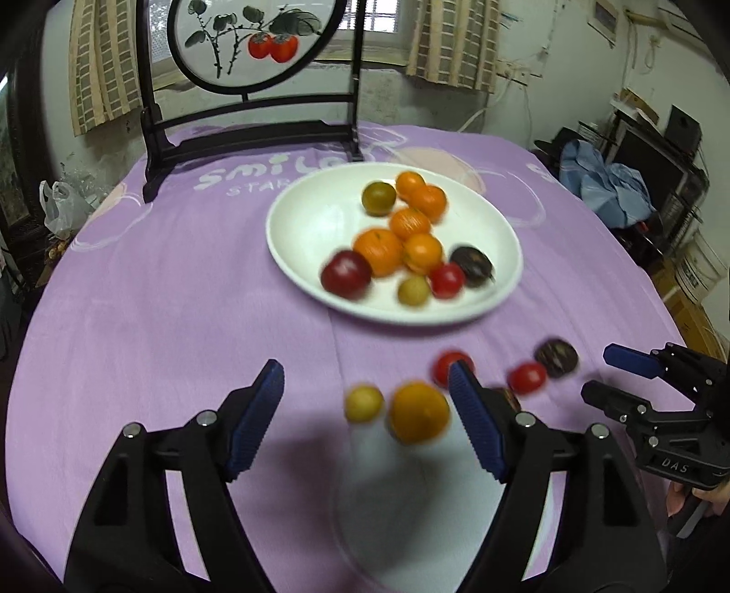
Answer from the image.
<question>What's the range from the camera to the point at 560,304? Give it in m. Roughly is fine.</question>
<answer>~0.25 m</answer>
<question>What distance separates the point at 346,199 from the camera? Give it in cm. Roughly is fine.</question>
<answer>~32 cm</answer>
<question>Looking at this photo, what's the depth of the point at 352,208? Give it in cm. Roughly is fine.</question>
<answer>~31 cm</answer>
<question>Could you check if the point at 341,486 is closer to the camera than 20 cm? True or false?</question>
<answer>true</answer>
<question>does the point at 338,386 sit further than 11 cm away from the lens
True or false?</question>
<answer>true</answer>
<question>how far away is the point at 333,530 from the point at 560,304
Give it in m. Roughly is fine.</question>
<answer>~0.29 m</answer>
